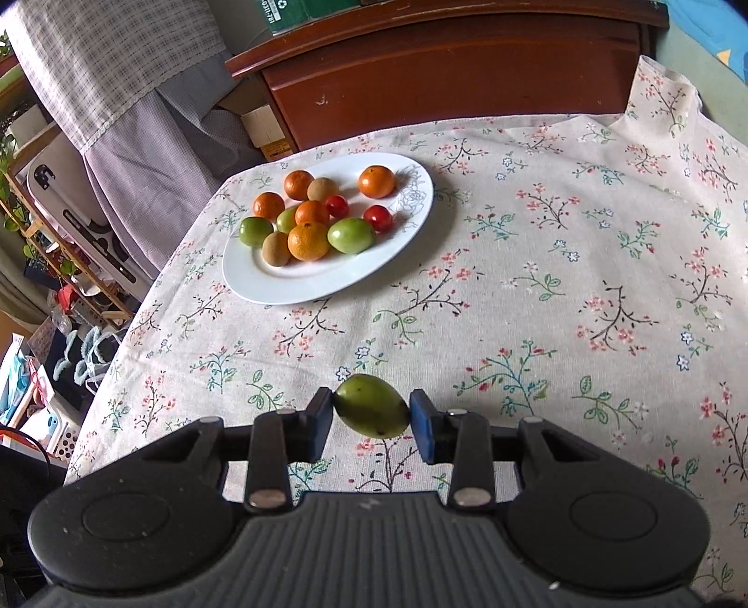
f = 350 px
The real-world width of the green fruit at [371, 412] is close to 3 cm.
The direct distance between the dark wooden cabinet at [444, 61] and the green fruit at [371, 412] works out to 35 cm.
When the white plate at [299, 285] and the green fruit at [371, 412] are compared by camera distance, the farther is the white plate.
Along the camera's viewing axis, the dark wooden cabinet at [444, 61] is 29 cm out.
